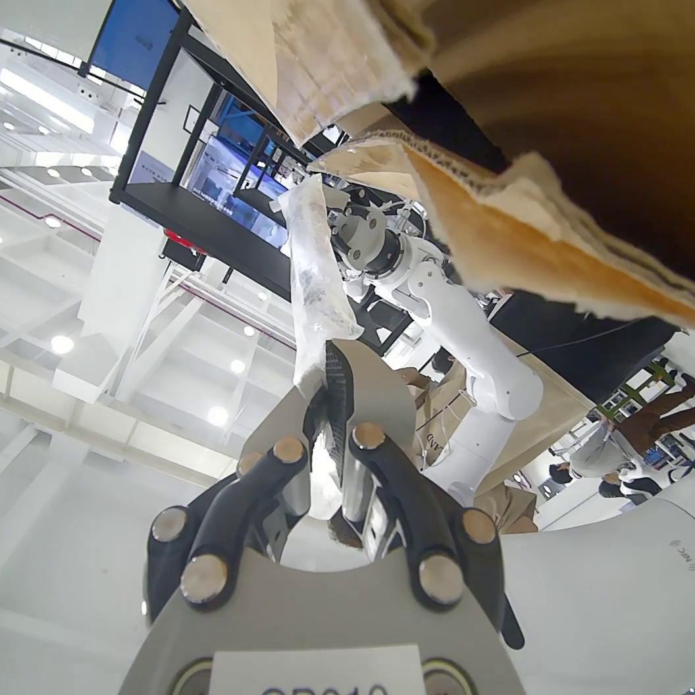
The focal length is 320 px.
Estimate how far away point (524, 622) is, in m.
0.362
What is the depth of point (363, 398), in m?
0.108
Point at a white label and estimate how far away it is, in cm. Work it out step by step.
Location: (375, 669)
Edge pixels: (212, 669), (421, 669)
Span in the image = 421 - 212 = 209 px
True span ≈ 3.8 cm
Distance = focal length * true span / span in the image = 320 * 3.8 / 209 = 5.8 cm
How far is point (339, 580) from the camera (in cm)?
6.4
